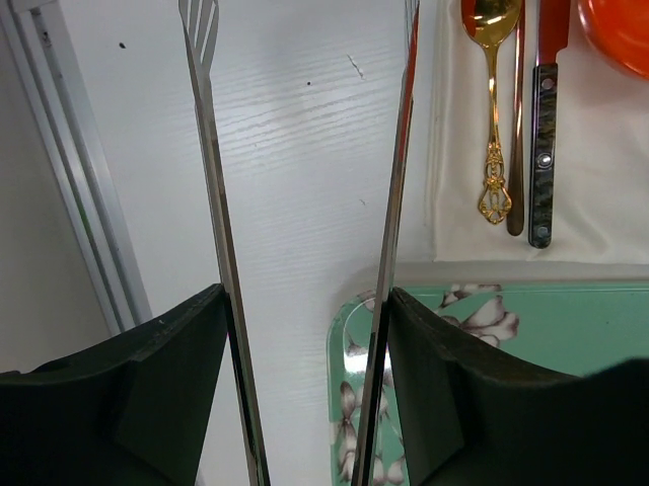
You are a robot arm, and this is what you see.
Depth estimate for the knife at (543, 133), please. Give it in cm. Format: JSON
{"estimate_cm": 25.0}
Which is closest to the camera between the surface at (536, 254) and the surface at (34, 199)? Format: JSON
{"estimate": "surface at (536, 254)"}
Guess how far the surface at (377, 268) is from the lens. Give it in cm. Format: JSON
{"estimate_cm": 29.0}
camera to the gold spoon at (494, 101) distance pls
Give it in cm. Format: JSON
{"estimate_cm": 25.0}
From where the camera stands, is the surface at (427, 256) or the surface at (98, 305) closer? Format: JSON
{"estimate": "surface at (427, 256)"}
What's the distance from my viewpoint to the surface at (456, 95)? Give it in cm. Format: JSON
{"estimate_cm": 25.0}
